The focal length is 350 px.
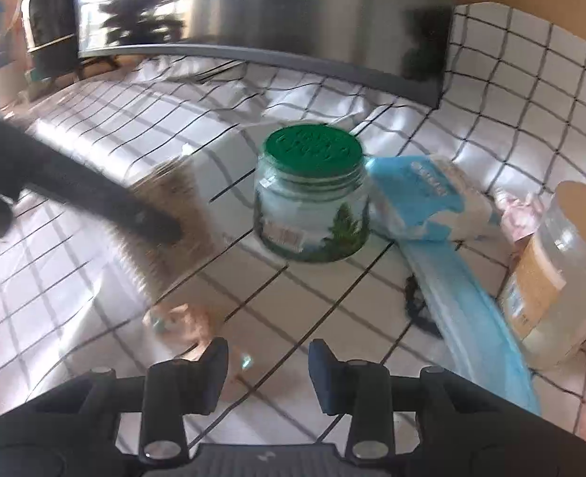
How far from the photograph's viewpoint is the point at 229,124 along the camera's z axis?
1.060 ft

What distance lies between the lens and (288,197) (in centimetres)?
21.3

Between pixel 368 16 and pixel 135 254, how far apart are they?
0.267m

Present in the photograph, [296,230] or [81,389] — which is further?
[296,230]

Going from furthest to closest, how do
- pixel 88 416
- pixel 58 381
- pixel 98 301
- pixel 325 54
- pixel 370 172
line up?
pixel 325 54 > pixel 370 172 > pixel 98 301 > pixel 58 381 > pixel 88 416

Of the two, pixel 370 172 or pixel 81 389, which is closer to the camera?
pixel 81 389

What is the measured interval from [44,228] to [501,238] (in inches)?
17.30

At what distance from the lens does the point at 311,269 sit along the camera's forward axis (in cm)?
25.4

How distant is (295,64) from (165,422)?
0.358 m

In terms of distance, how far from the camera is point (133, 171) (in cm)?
29.9

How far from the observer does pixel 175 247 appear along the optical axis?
22.2cm

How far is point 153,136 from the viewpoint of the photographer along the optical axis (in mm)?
335

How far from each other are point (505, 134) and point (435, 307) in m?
0.213

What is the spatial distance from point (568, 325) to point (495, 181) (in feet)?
0.606

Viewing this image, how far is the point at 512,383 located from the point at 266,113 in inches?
14.97

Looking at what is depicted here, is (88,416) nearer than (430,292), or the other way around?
(88,416)

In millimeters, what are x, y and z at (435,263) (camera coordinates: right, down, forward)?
(103, 17, 239)

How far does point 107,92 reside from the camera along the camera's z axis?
455mm

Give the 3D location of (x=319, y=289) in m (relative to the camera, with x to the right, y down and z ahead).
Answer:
(0.019, 0.035, 0.241)

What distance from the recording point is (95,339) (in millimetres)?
195

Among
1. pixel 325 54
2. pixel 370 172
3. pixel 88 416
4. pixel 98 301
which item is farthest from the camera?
pixel 325 54

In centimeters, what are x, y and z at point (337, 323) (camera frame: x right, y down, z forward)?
(2.9, 5.4, 22.1)

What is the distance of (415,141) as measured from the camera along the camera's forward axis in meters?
0.327
